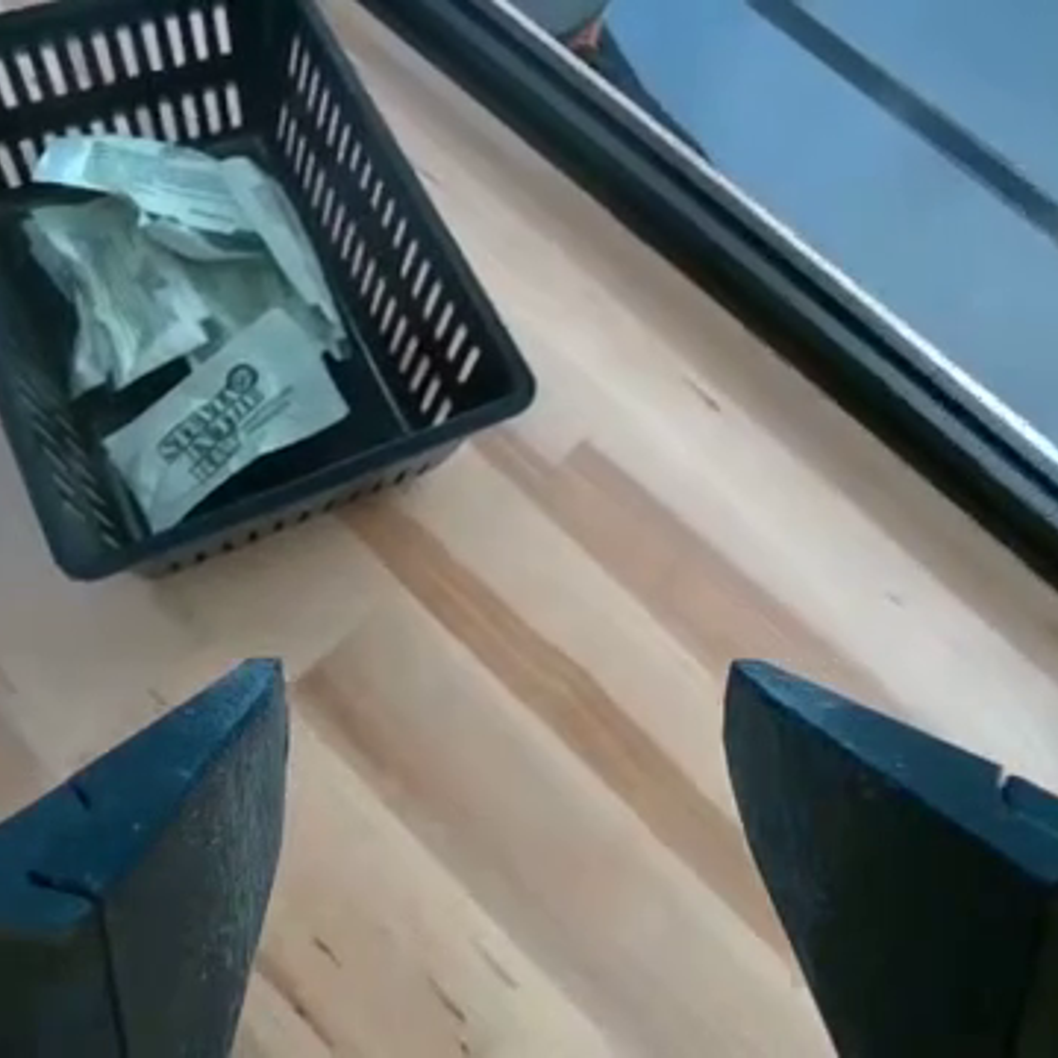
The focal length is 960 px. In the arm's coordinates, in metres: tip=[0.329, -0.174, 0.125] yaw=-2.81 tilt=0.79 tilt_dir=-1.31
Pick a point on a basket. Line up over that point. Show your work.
Basket: pixel (210, 280)
Spot straight below the gripper: (436, 835)
Error right in the image ≈ -0.064 m
Error up in the image ≈ 0.140 m
Image right, in the arm's axes = (cos(yaw), sin(yaw)) = (cos(-2.81), sin(-2.81)) = (-0.946, -0.326)
Image up, in the arm's axes = (-sin(yaw), cos(yaw)) = (0.326, -0.946)
Move = error right · image right + error up · image up = -0.064 · (-0.946, -0.326) + 0.140 · (0.326, -0.946) = (0.106, -0.112) m
New position = tip + move = (0.329, -0.174) + (0.106, -0.112) = (0.435, -0.286) m
Length of the move = √(0.106² + (-0.112)²) = 0.154 m
Lined up before the move (within 0.02 m)? 0.154 ≥ 0.02, so no
